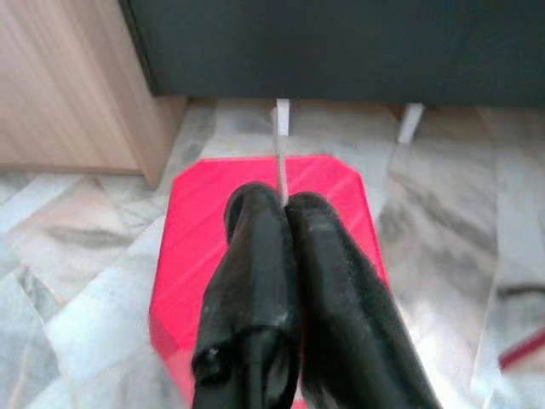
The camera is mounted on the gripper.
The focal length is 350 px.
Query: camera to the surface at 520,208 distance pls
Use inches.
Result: 38.3 in.
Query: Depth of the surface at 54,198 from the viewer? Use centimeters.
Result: 102.7 cm.
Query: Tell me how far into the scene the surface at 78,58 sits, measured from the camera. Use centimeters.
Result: 69.3 cm.
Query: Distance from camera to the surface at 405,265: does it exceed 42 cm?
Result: Yep.
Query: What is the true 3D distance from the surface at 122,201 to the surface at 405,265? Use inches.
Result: 32.0 in.
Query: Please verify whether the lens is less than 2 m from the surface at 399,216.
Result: Yep.
